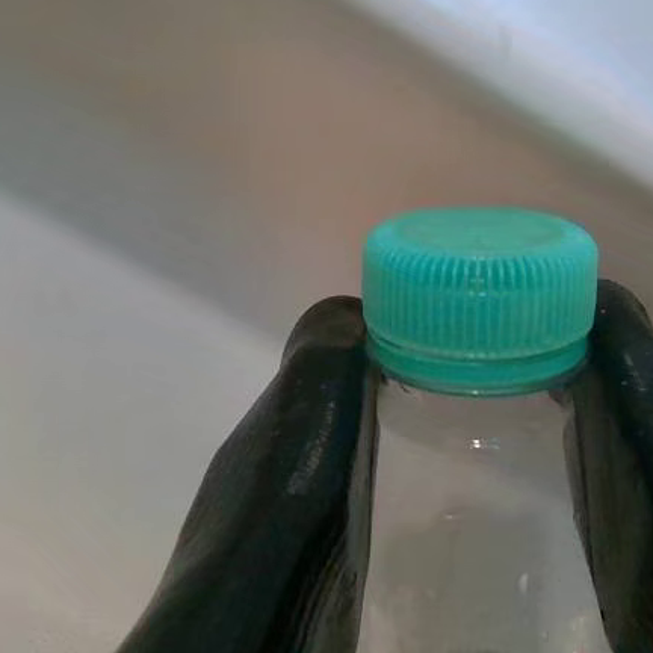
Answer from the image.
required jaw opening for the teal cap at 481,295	0.028 m
